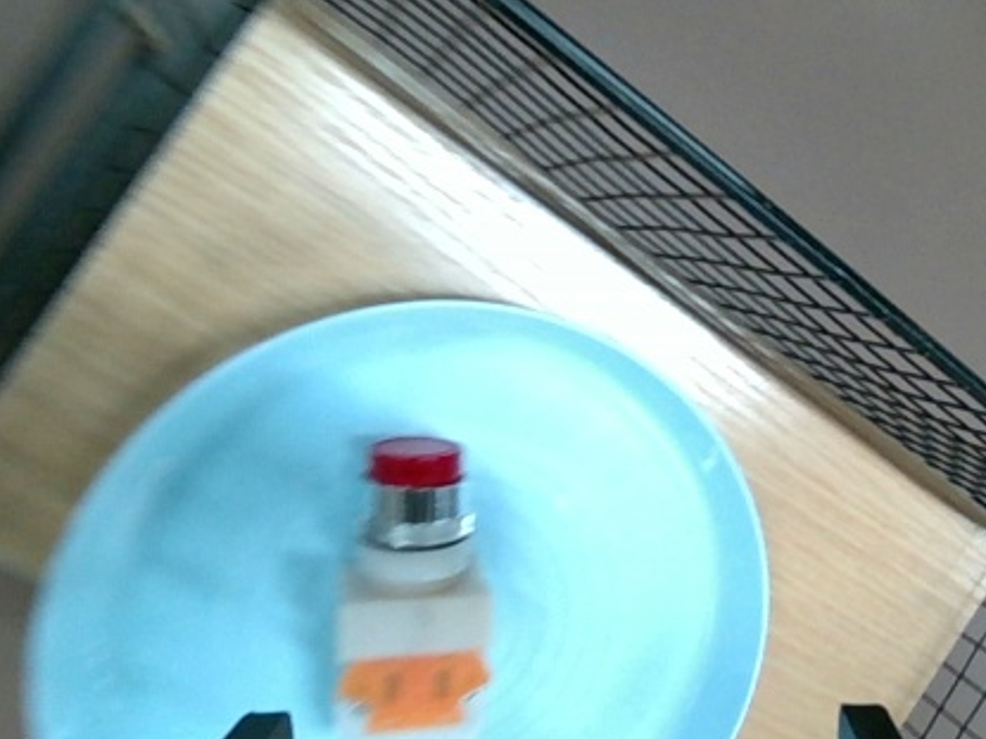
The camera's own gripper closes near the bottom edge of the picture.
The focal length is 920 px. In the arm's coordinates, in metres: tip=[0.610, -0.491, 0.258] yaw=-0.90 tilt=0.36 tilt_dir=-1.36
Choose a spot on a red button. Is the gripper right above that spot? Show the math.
Red button: at (414, 464)
Where the gripper would land: (475, 524)
Offset right in the picture ≈ -0.015 m
Offset up in the picture ≈ 0.020 m
Picture right, in the arm's axes = (cos(yaw), sin(yaw)) = (cos(-0.90), sin(-0.90)) = (0.622, -0.783)
Picture up, in the arm's axes = (-sin(yaw), cos(yaw)) = (0.783, 0.622)
Move = offset right × picture right + offset up × picture up = -0.015 × (0.622, -0.783) + 0.020 × (0.783, 0.622) = (0.006, 0.024) m
Goal = tip + move = (0.610, -0.491) + (0.006, 0.024) = (0.616, -0.467) m
Distance to move = √(0.006² + 0.024²) = 0.025 m
Lined up (within 0.02 m)? 0.025 ≥ 0.02, so no
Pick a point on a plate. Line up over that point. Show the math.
Plate: at (186, 602)
Where the gripper would land: (475, 524)
Offset right in the picture ≈ -0.077 m
Offset up in the picture ≈ -0.017 m
Picture right, in the arm's axes = (cos(yaw), sin(yaw)) = (cos(-0.90), sin(-0.90)) = (0.622, -0.783)
Picture up, in the arm's axes = (-sin(yaw), cos(yaw)) = (0.783, 0.622)
Move = offset right × picture right + offset up × picture up = -0.077 × (0.622, -0.783) + (-0.017) × (0.783, 0.622) = (-0.061, 0.050) m
Goal = tip + move = (0.610, -0.491) + (-0.061, 0.050) = (0.549, -0.441) m
Distance to move = √((-0.061)² + 0.050²) = 0.079 m
Lined up to begin with (within 0.02 m)? 0.079 ≥ 0.02, so no
